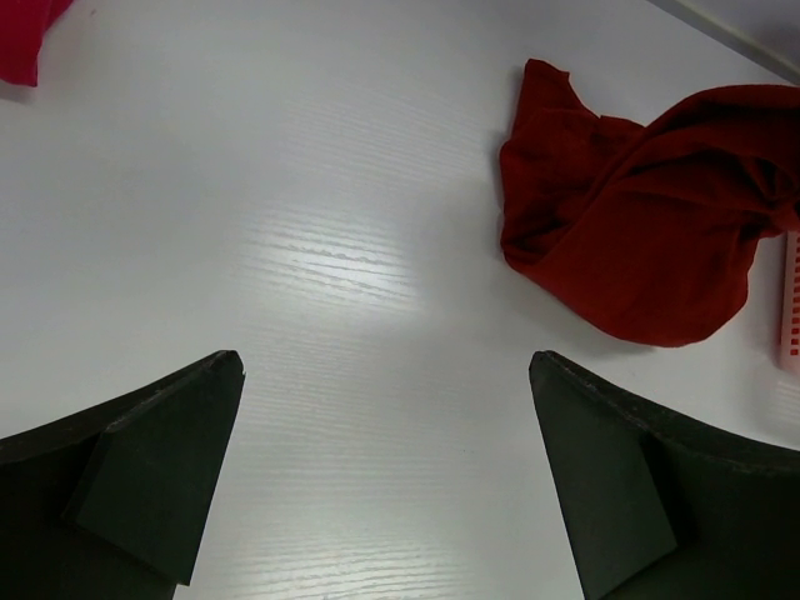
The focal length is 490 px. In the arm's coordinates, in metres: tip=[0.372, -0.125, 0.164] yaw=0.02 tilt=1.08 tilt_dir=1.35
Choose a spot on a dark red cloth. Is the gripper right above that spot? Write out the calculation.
Dark red cloth: pixel (634, 221)
Going straight down, the gripper lands at: (287, 368)
Gap right in the picture ≈ 0.186 m
Gap up in the picture ≈ 0.085 m
Picture right, in the arm's axes = (cos(yaw), sin(yaw)) = (cos(0.02), sin(0.02)) = (1.000, 0.020)
Picture up, in the arm's axes = (-sin(yaw), cos(yaw)) = (-0.020, 1.000)
Move = gap right · picture right + gap up · picture up = 0.186 · (1.000, 0.020) + 0.085 · (-0.020, 1.000) = (0.184, 0.089) m
Goal = tip + move = (0.372, -0.125) + (0.184, 0.089) = (0.556, -0.036) m
Length of the move = √(0.184² + 0.089²) = 0.204 m
Lined up (within 0.02 m)? 0.204 ≥ 0.02, so no
